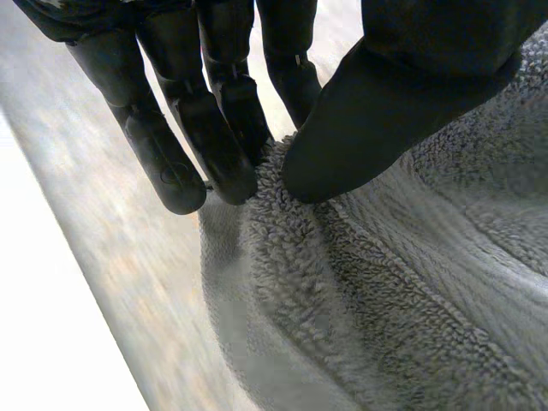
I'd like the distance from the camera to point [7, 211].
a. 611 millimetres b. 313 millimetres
a
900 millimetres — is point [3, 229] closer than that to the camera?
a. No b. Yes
b
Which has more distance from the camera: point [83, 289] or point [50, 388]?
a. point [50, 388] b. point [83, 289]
b
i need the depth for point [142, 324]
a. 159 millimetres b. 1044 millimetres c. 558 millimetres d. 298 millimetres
c
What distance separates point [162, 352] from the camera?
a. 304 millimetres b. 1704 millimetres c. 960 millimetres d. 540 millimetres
d
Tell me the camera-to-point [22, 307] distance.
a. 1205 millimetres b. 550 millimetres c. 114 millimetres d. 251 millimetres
b
